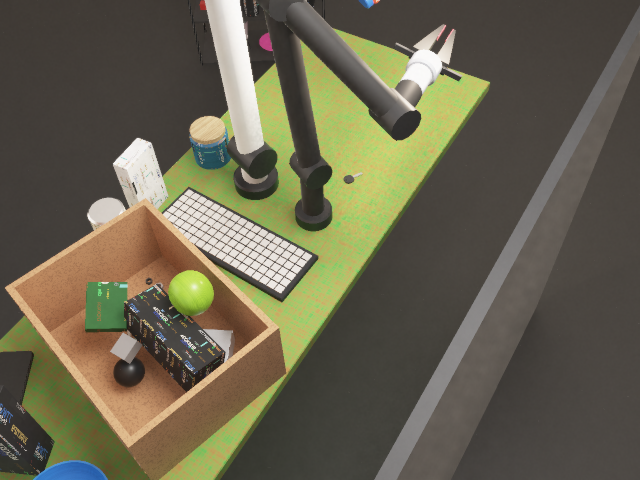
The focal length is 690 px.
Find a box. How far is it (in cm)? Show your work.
Pixel: (140, 174)
Edge pixels: (120, 182), (159, 169)
Span in the image = sqrt((159 - 120)**2 + (182 - 169)**2) = 41 px
Physical span ~ 9.1 cm
Depth = focal length * physical span / span in the image = 690 * 9.1 / 41 = 153.1 cm
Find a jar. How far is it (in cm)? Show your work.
Pixel: (209, 142)
Edge pixels: (204, 117), (216, 168)
Span in the image = sqrt((216 - 204)**2 + (168 - 117)**2) = 52 px
Physical span ~ 11.8 cm
Depth = focal length * physical span / span in the image = 690 * 11.8 / 52 = 156.6 cm
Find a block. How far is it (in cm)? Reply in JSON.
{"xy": [126, 348], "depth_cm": 123.0}
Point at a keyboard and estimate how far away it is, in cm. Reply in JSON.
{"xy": [240, 244], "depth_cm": 145.6}
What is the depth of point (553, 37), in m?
3.229
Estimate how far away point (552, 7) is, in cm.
337.1
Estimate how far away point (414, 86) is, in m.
1.178
